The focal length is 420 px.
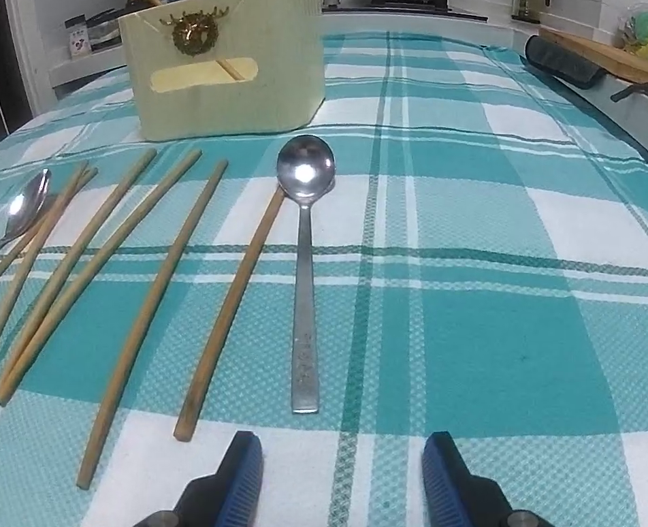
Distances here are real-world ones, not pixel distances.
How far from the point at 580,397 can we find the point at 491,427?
0.039 meters

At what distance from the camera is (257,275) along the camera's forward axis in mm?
188

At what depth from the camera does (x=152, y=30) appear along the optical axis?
11.07 inches

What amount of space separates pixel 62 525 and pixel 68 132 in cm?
49.0

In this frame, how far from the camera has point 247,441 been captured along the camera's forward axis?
0.109 m

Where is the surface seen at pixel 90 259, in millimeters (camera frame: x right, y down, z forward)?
(-128, -6, 205)

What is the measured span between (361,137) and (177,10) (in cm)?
18.0

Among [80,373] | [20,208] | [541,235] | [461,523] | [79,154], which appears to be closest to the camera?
[461,523]

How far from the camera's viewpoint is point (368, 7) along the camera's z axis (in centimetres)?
78.2

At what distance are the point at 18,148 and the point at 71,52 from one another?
1.833 ft

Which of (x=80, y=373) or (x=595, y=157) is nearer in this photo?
(x=80, y=373)

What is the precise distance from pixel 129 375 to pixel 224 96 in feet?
0.808

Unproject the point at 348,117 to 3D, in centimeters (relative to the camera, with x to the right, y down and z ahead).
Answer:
(2.0, -12.9, 35.1)

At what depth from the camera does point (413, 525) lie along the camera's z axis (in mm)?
96

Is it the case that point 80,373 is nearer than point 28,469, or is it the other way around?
point 28,469

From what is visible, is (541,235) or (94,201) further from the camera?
(94,201)

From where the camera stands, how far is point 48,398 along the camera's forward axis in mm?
136

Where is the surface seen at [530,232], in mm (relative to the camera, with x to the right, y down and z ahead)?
(110, -20, 205)

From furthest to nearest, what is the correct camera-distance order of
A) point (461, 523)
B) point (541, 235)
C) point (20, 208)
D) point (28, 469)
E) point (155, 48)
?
point (155, 48) > point (20, 208) > point (541, 235) > point (28, 469) > point (461, 523)

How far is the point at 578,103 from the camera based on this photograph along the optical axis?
1.414 ft

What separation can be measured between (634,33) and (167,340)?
3.128 feet

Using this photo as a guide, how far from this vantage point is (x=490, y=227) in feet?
0.686

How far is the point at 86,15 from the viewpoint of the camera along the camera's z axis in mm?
866
